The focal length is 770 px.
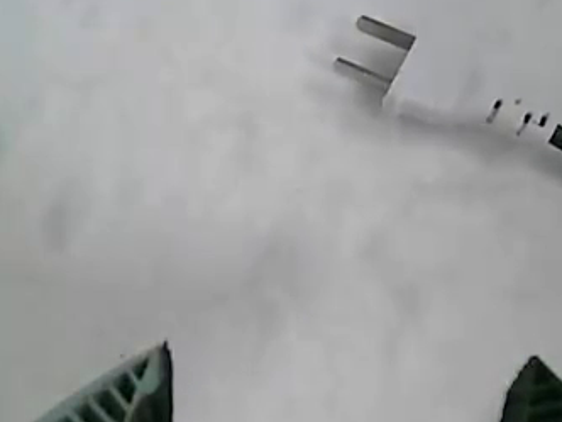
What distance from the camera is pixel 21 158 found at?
16.7 cm

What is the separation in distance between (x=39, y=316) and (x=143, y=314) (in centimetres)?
2.2

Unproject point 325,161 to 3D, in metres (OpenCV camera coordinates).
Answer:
(0.010, -0.011, 0.170)

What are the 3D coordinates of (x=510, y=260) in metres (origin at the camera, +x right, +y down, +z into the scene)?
(0.048, 0.010, 0.168)

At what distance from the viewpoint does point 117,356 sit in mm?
159

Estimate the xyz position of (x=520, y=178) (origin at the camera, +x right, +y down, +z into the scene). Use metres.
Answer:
(0.051, -0.007, 0.172)

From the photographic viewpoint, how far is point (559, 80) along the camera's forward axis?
6.98 inches

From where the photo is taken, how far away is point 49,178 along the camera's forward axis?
16.6cm

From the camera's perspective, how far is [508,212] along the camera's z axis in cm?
17.0

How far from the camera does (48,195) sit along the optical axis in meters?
0.165

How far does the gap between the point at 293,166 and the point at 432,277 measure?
0.037m

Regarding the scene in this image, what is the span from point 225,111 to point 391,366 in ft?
0.214

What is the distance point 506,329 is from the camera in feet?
0.542

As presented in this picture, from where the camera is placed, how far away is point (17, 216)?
0.537ft

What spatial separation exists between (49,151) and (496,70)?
100 millimetres

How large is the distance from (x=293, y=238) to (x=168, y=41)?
5.3 cm

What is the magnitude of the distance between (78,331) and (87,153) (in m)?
0.039

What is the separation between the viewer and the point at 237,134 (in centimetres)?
17.0
